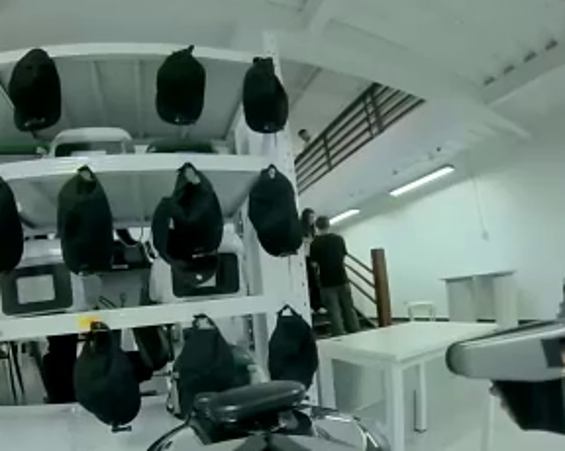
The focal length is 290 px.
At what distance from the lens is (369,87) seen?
440.9cm

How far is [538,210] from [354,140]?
2.851m

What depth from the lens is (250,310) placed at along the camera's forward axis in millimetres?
783

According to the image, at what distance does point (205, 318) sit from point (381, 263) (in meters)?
3.769

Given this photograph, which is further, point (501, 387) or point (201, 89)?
point (201, 89)

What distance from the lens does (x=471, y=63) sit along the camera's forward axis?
2.457 meters

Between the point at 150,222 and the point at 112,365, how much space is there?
2.698 feet

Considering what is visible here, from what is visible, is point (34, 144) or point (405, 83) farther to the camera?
point (405, 83)

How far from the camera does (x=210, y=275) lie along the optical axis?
2.522ft

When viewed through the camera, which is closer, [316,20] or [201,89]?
[201,89]

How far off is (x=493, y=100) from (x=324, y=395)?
3.163 meters

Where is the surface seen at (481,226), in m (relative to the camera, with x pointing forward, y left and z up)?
(3.833, -2.801, 0.087)

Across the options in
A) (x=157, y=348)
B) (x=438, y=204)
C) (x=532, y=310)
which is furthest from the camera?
(x=438, y=204)

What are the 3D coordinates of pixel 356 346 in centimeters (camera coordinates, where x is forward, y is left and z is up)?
(127.5, -34.8, -54.8)

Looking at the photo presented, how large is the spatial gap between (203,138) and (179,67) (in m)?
0.677

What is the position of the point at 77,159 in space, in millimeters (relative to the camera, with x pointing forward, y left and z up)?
(707, 539, 197)

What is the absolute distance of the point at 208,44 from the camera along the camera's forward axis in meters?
1.856

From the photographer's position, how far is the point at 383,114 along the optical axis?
4212 millimetres

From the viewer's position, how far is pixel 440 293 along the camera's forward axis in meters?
4.193

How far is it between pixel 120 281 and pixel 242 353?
102.8 cm

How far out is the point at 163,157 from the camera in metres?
0.801

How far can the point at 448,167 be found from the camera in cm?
394.0

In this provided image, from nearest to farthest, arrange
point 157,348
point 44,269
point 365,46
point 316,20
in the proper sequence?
point 44,269, point 157,348, point 316,20, point 365,46
